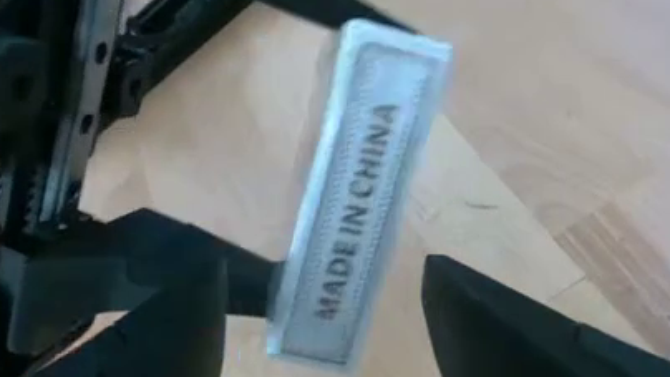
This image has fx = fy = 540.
What's the additional depth of the point at column 246, row 98 compared with the point at column 577, row 299, in metres?
Answer:
Depth difference is 0.138 metres.
The point at column 571, row 308 — depth, in metres?
Answer:
The camera is 0.227 metres from the point at column 571, row 308.
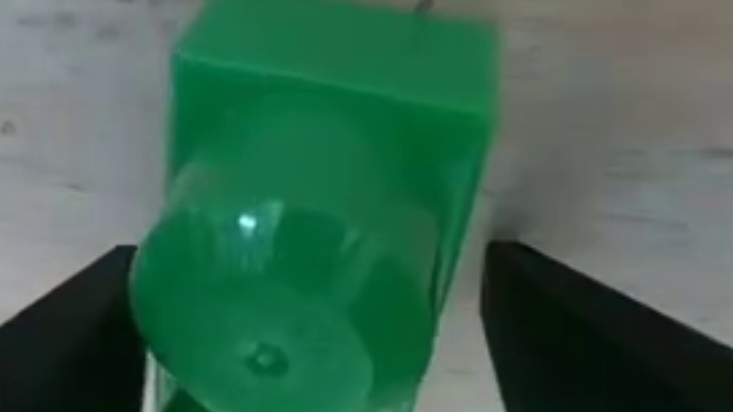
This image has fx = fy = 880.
What's the additional depth of the point at column 677, row 184 compared with the point at column 313, row 251, in metres?
Answer:
Depth difference is 0.031 metres.
The point at column 138, row 71 — depth, in metres?
Answer:
The camera is 0.102 metres from the point at column 138, row 71.
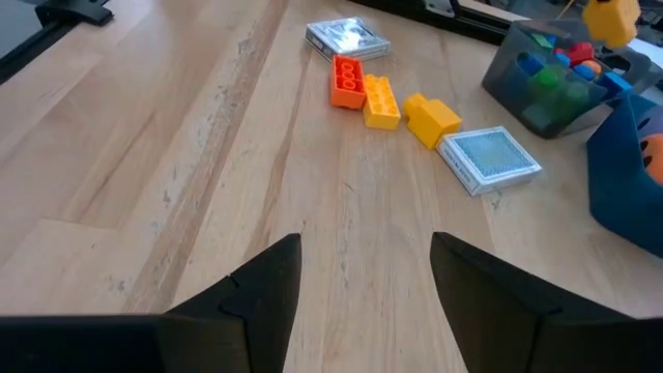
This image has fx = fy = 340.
What's the additional depth of the point at column 199, row 98 compared with the point at column 366, row 334, in metres?
Answer:
Depth difference is 0.094 metres.
The point at column 565, row 293 — depth, in metres?
Answer:
The camera is 0.066 metres from the point at column 565, row 293.
